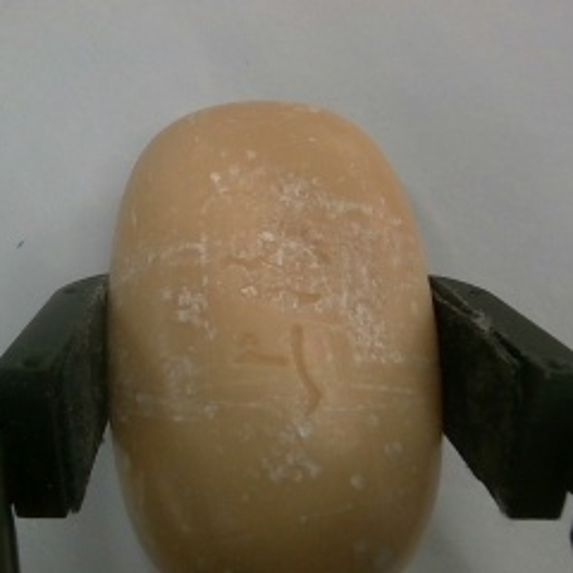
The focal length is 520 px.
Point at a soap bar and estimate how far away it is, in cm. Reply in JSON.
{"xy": [273, 347], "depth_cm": 7.0}
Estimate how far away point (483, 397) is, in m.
0.075
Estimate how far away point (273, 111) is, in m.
0.086
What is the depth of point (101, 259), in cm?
11.7
